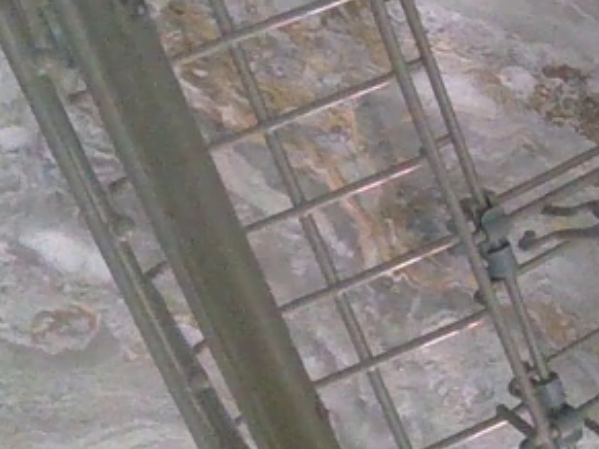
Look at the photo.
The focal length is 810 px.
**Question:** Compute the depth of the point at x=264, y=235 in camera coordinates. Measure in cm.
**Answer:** Approx. 31.1 centimetres

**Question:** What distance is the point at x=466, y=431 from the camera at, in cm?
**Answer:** Approx. 33.6 centimetres

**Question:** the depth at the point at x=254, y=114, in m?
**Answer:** Approx. 0.307 metres

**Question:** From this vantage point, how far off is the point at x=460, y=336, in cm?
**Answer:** Approx. 33.3 centimetres

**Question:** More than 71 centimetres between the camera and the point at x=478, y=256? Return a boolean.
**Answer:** False

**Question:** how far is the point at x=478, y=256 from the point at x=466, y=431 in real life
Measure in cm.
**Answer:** Approx. 7.7 centimetres

